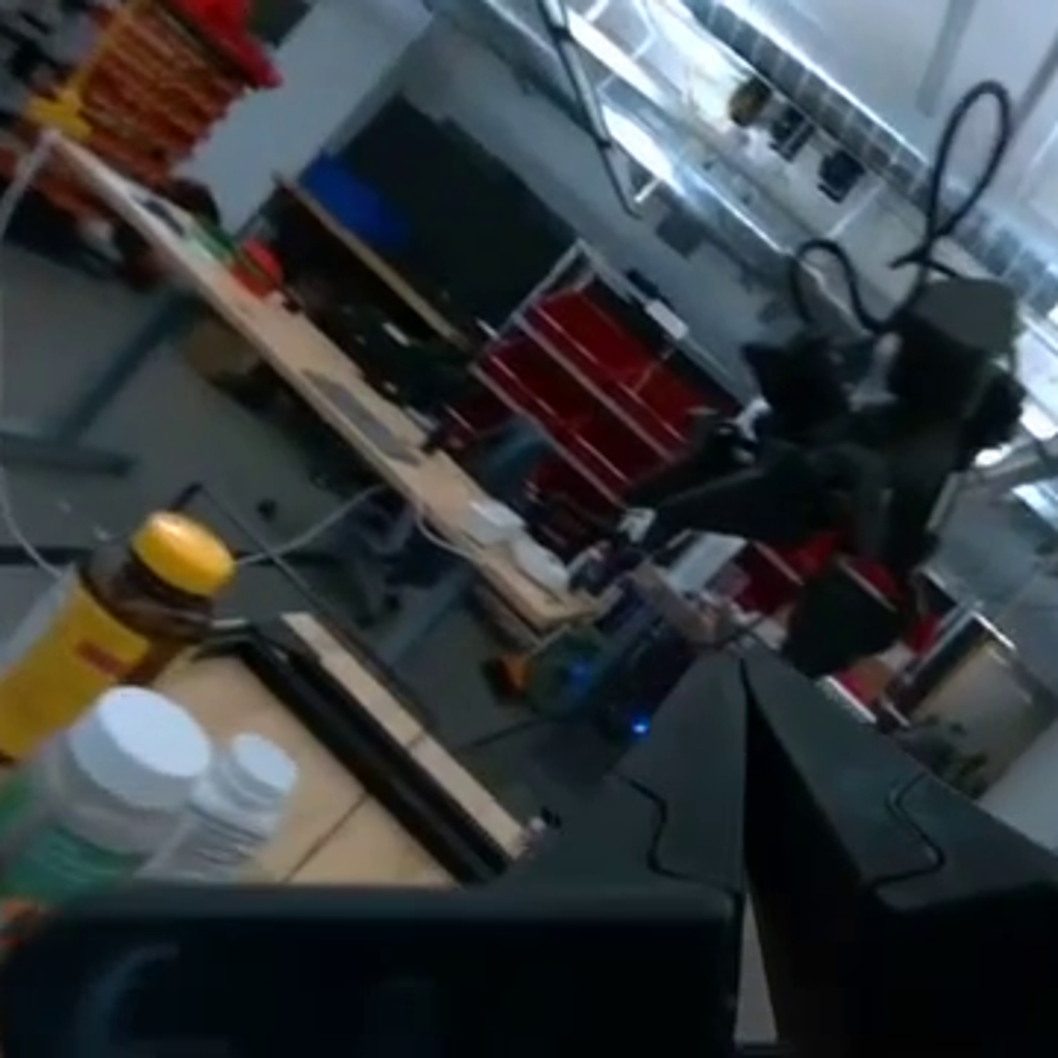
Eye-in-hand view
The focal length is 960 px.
- Someone wants to drag the white bottle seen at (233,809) to the yellow label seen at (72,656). Do they drag it right or left in the picture?
- left
- Would you say the white cap seen at (136,739) is wider than 100 millimeters? Yes or no?
- no
- Express, in the camera's frame, the shift needed to bring the yellow label seen at (72,656) to the location of the white cap seen at (136,739): left/right, up/down, forward/back.
- 86 millimeters right, then 19 millimeters down, then 100 millimeters back
